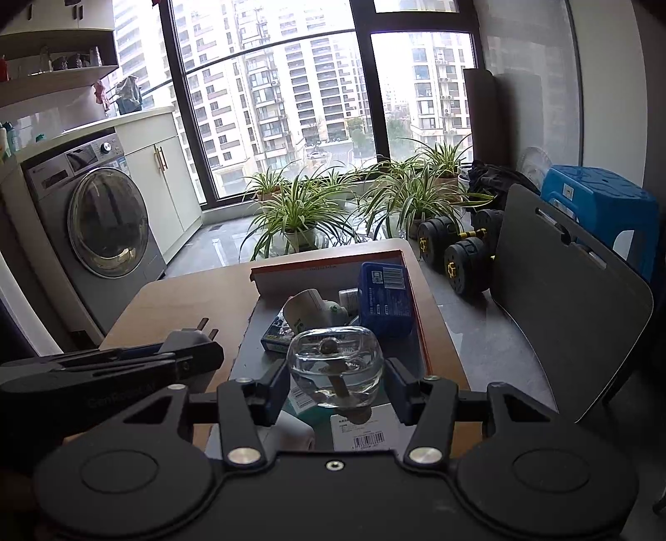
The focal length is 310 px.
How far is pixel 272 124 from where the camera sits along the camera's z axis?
1.766 metres

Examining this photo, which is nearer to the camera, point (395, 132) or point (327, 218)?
point (327, 218)

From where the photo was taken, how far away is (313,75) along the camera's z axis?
156.3 cm

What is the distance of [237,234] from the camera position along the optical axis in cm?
181.7

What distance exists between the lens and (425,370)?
0.956ft

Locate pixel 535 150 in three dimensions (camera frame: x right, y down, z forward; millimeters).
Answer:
(929, -663, 1120)

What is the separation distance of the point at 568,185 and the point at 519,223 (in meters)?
0.207

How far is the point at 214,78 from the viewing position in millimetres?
1570

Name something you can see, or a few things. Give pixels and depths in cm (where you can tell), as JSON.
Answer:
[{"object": "charger", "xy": [185, 336], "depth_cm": 18.1}, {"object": "clear glass bottle", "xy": [335, 366]}]

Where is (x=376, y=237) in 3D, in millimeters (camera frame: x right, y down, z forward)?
(180, -243, 1357)

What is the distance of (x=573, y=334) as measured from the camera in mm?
540

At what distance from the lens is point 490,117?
128.9 cm

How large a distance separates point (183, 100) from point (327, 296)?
205.3 centimetres

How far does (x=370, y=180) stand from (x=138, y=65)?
1954mm

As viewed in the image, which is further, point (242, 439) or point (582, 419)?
point (582, 419)

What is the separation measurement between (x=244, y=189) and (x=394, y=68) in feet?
4.302

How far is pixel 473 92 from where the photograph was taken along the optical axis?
1.240 m

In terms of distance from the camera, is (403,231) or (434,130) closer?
(403,231)
